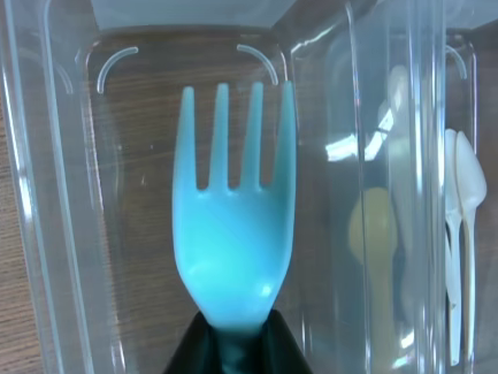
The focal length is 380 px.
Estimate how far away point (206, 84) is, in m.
0.21
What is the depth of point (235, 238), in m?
0.08
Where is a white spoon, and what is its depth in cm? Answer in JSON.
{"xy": [453, 218], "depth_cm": 25.9}
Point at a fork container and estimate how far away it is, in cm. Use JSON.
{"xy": [104, 50], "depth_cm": 19.7}
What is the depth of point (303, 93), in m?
0.23
